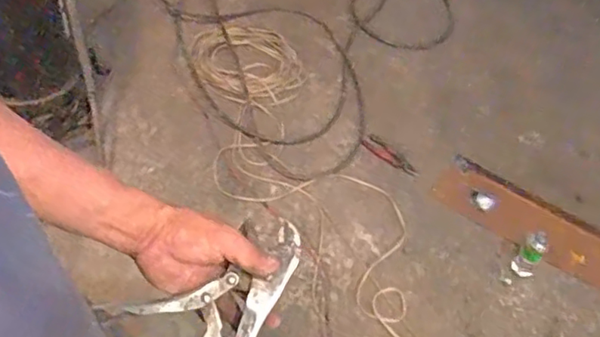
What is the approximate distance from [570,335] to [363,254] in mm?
542

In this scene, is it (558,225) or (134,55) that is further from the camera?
(134,55)

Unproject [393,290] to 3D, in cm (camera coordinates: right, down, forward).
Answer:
(24.2, 31.6, 151.5)

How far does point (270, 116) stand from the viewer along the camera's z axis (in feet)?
6.07

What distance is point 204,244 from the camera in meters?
0.52

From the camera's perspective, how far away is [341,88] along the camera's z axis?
1.95 metres

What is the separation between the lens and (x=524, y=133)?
198.6cm

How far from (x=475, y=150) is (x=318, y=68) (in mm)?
594

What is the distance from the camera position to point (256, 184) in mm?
1707

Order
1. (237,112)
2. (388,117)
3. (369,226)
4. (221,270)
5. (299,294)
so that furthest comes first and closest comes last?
(388,117)
(237,112)
(369,226)
(299,294)
(221,270)

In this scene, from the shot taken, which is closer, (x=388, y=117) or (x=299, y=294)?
(x=299, y=294)

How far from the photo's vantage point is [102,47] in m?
2.02

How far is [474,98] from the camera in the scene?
2.06 meters

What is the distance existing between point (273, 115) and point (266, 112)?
28 mm

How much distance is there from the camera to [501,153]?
1.95 meters

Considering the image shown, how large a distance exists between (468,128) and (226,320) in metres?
1.60

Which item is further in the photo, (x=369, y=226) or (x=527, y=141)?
(x=527, y=141)

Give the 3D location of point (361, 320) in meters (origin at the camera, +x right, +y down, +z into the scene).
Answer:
(0.154, 0.380, 1.458)

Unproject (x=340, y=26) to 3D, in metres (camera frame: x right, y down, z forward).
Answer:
(0.155, -0.544, 2.244)

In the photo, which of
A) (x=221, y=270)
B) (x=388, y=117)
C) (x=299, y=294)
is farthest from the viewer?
(x=388, y=117)

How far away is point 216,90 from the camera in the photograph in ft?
6.22

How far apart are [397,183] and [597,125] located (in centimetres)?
77.6

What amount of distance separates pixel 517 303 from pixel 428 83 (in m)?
0.92
